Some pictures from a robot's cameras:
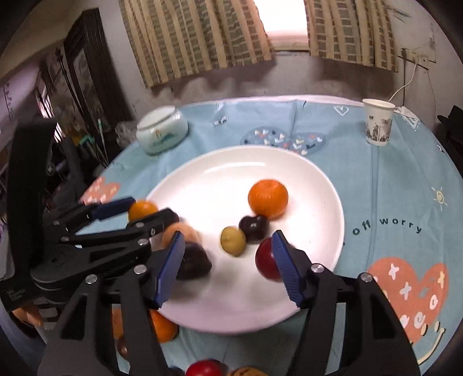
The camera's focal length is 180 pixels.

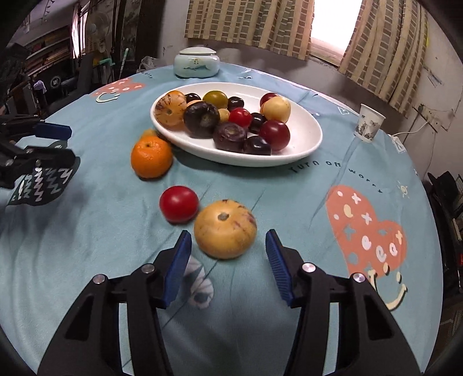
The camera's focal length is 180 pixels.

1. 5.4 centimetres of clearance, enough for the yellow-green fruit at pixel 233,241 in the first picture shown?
yes
